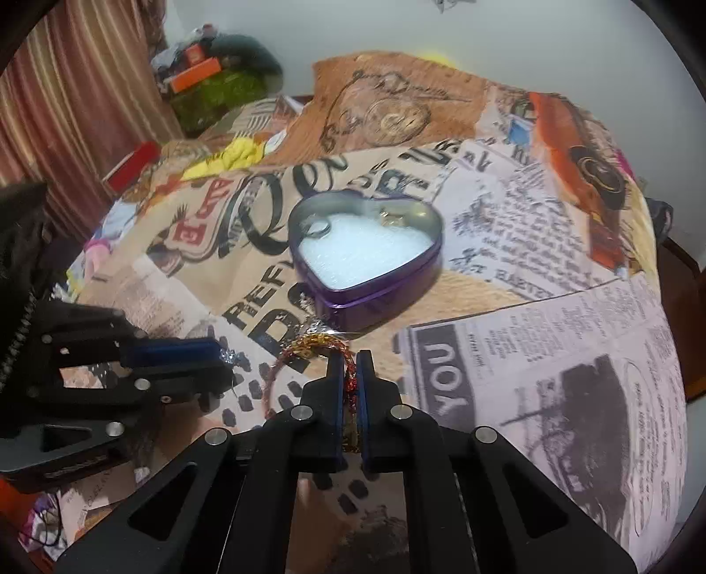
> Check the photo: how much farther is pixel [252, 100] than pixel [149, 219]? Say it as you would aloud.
one hundred centimetres
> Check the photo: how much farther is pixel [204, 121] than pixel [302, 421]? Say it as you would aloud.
one hundred twelve centimetres
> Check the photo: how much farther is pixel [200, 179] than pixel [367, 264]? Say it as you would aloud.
fifteen centimetres
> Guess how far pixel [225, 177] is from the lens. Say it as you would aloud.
twenty-eight centimetres
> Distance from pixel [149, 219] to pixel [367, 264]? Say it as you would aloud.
thirty-one centimetres
